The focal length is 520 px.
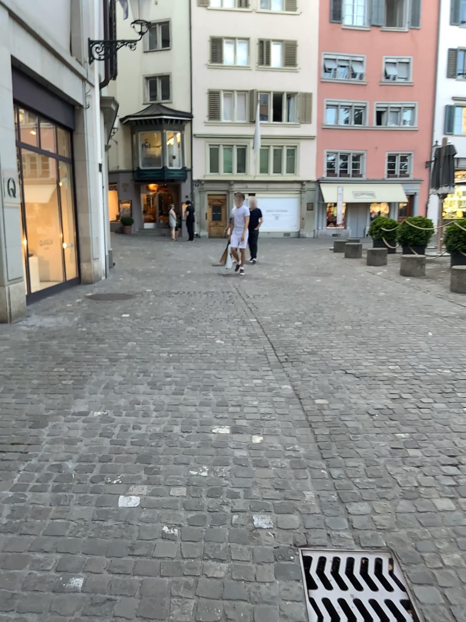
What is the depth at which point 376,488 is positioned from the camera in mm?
2547

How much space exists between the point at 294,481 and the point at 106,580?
106 centimetres

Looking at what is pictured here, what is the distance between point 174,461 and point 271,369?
1.77 metres

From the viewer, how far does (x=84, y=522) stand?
87.0 inches

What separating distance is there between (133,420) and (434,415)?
194 cm

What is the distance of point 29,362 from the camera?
14.5 ft

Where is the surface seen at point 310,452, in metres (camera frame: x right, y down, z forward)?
(0.44, 0.83, 2.93)

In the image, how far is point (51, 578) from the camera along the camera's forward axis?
1.88 metres

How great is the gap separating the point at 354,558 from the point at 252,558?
0.41 meters

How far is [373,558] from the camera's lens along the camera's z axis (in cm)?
208

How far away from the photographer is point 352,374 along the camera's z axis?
4.26 metres

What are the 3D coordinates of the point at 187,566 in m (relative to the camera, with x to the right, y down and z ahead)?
(-0.17, 0.99, 1.98)

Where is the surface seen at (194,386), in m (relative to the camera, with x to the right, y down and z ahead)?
(-0.29, 0.63, 3.96)

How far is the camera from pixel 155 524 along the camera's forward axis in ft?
7.27

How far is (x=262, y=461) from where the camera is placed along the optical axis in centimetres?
281

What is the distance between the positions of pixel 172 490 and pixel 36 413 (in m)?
1.34

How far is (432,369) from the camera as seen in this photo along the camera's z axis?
4.33 m
